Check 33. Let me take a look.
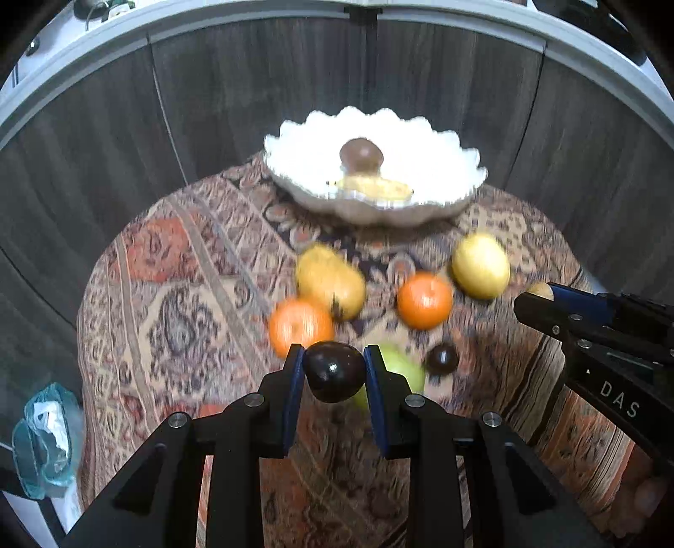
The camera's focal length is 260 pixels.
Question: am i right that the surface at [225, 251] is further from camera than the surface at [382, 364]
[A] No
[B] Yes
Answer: [B] Yes

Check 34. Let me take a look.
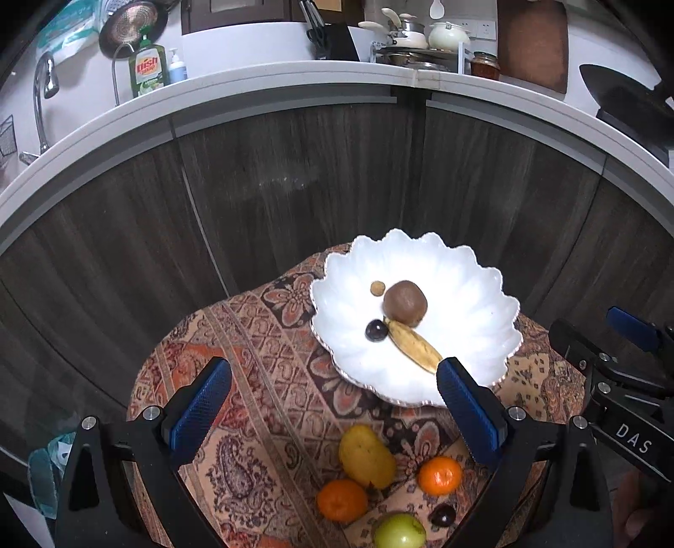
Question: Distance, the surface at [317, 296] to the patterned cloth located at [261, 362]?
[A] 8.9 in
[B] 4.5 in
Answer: [B] 4.5 in

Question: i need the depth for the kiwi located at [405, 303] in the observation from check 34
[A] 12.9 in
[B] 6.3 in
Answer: [A] 12.9 in

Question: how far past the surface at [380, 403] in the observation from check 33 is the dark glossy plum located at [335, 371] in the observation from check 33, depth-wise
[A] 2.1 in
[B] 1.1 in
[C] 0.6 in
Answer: [B] 1.1 in

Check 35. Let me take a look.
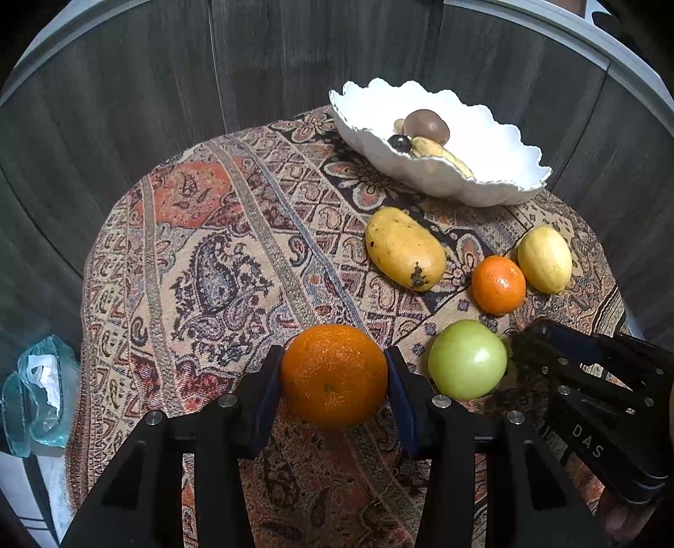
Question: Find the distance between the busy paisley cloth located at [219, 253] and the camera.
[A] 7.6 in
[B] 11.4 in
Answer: [A] 7.6 in

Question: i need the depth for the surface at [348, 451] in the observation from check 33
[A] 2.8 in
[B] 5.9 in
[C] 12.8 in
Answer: [B] 5.9 in

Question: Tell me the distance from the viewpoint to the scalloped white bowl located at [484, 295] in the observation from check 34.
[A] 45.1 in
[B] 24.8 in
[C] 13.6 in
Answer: [C] 13.6 in

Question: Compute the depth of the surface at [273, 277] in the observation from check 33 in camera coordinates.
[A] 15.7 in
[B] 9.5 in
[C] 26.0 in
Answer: [B] 9.5 in

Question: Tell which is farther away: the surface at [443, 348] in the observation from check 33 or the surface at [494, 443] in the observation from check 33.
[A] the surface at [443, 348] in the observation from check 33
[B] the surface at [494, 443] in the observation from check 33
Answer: [A] the surface at [443, 348] in the observation from check 33

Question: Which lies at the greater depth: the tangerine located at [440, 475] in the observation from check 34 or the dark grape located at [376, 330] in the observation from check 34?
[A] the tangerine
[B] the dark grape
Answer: [B] the dark grape

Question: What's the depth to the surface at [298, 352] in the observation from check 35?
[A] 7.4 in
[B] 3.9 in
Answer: [B] 3.9 in

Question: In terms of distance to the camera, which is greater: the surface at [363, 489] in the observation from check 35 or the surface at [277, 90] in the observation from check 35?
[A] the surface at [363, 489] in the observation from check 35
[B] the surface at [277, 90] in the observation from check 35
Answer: [B] the surface at [277, 90] in the observation from check 35

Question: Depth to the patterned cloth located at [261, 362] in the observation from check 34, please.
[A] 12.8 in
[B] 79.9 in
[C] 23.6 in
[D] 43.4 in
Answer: [A] 12.8 in

